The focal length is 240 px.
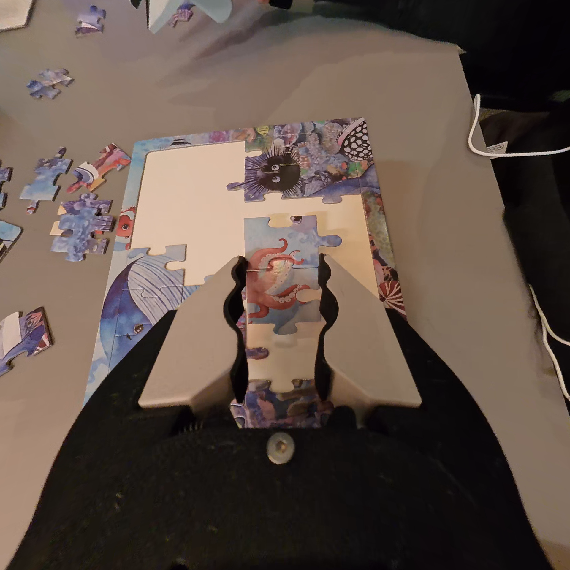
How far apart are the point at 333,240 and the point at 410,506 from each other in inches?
5.95

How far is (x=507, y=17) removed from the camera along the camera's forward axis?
0.228 meters

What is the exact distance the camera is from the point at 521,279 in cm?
16.3

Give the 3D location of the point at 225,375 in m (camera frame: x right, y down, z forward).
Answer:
(-0.017, 0.026, 0.068)

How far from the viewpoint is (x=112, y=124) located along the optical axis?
0.788ft

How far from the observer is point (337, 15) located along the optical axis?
0.877ft

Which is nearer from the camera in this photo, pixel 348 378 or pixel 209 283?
pixel 348 378

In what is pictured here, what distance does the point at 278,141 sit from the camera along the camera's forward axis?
0.638ft

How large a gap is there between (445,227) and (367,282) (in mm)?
84

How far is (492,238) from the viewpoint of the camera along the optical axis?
17.4 cm

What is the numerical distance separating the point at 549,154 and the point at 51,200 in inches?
16.03

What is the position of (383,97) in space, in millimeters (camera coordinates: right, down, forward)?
(93, -176, 224)

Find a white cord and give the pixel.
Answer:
[470, 144]

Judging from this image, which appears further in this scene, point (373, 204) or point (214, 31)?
point (214, 31)

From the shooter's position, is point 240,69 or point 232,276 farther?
point 240,69

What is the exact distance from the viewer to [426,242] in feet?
0.579

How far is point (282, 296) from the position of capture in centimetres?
15.2

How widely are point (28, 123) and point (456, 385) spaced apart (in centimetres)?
41.6

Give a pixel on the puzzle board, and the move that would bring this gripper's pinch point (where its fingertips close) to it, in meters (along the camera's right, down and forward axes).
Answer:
(137, 166), offset (-0.129, -0.089, 0.056)
